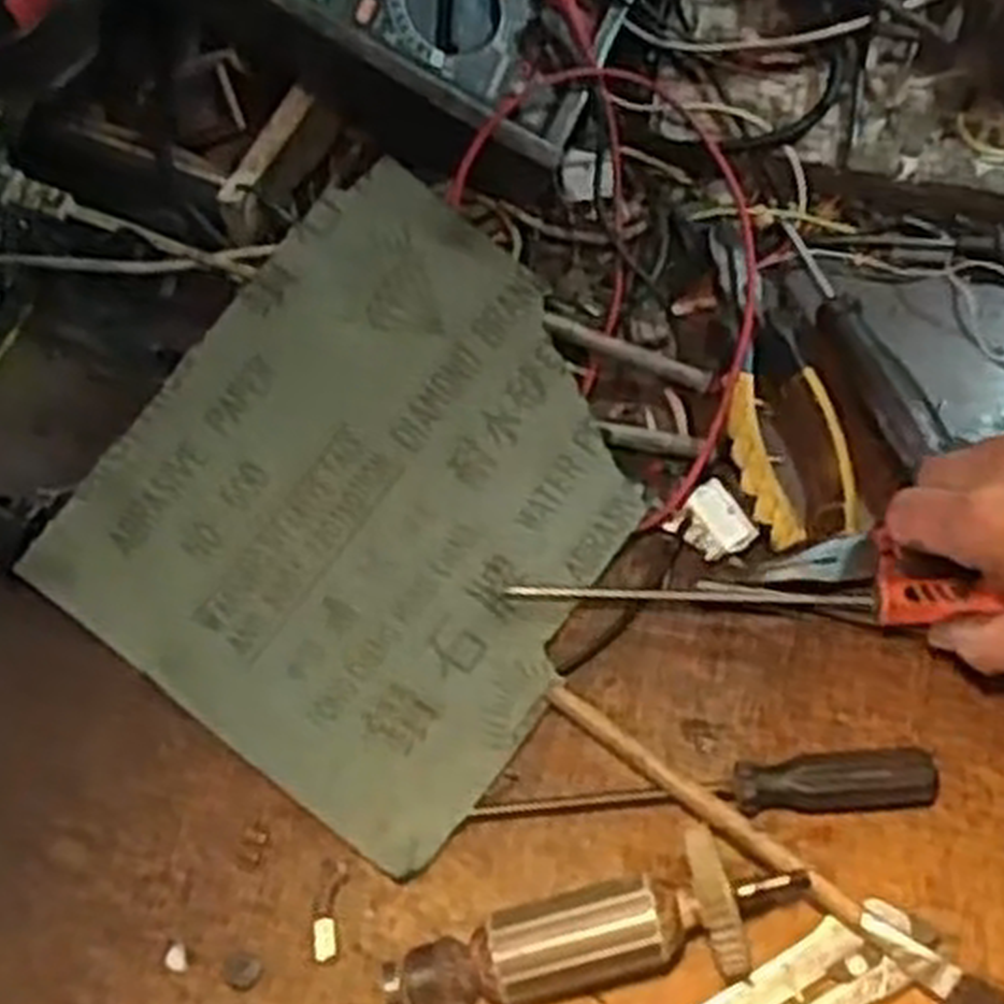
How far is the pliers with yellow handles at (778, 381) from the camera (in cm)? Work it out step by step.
Edges: (725, 225), (817, 544)
True size ≈ 14.3 cm
Apparent size = √((817 − 725)² + (544 − 225)²) = 332 px
Focal length ≈ 1300 px
Depth = focal length × true size / apparent size = 1300 × 14.3 / 332 = 56.0 cm
